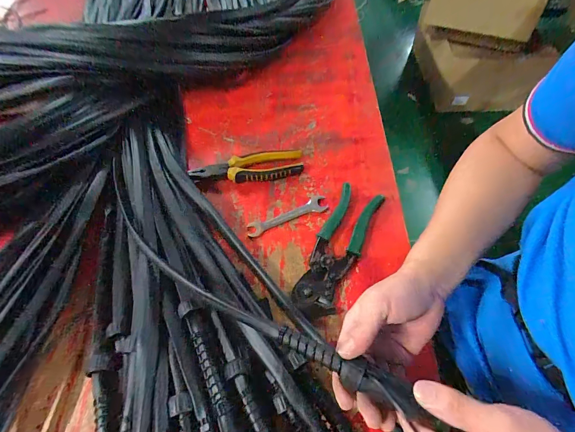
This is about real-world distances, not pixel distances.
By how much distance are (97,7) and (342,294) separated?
100.9cm

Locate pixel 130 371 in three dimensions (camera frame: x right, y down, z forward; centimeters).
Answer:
(-17.1, 16.9, 33.2)

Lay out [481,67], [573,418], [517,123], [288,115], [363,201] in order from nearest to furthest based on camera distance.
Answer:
1. [573,418]
2. [517,123]
3. [363,201]
4. [288,115]
5. [481,67]

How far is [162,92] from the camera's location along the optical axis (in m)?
0.62

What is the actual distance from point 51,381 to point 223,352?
0.732 feet

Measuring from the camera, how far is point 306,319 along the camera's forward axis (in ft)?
1.28

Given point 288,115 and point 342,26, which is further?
point 342,26

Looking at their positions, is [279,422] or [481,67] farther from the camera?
[481,67]

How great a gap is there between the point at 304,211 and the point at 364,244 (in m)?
0.11

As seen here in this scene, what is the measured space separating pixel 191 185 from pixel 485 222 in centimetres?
42.1

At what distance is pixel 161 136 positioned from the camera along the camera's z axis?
0.56 meters

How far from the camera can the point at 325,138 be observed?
0.58m

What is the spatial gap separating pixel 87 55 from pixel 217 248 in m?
0.46

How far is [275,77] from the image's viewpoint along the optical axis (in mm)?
689

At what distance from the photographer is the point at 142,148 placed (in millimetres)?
529

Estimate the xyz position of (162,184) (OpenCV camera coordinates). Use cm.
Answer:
(-20.3, -5.2, 49.6)

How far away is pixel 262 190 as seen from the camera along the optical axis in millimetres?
519

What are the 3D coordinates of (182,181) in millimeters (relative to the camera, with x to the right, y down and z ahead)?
(-172, -57, 503)

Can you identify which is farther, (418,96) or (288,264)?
(418,96)

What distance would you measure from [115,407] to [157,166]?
344 millimetres

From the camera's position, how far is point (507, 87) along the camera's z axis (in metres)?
1.56

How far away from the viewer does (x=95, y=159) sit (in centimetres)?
51.2

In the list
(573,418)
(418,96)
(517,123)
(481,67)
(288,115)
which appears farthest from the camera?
(418,96)
